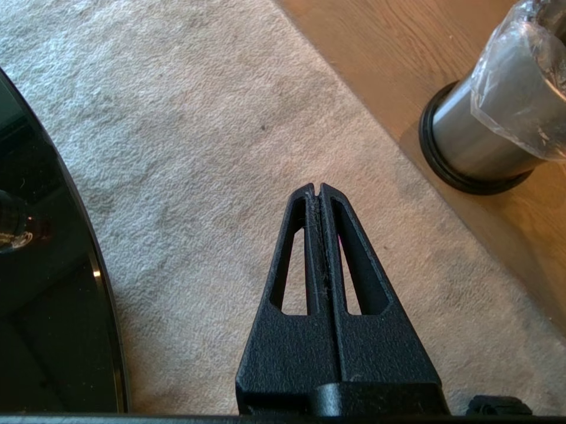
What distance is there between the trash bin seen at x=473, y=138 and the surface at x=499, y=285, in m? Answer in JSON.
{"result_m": 0.273}

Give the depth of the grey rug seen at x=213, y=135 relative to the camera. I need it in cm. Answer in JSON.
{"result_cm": 73.6}

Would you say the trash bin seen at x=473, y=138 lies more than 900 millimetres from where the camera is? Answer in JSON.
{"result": false}

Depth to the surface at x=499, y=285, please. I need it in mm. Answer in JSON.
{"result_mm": 686}

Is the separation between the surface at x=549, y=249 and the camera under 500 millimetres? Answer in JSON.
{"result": false}

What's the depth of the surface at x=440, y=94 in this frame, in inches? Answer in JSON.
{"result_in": 29.2}

